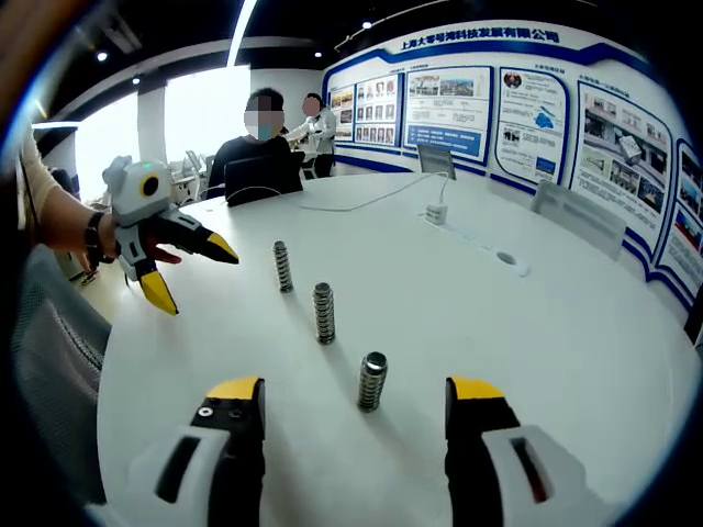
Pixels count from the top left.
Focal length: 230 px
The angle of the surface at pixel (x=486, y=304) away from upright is 90°.
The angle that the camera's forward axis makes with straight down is 59°.
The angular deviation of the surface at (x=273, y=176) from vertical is 11°.
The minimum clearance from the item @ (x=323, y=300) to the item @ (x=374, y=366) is 6.1 cm.
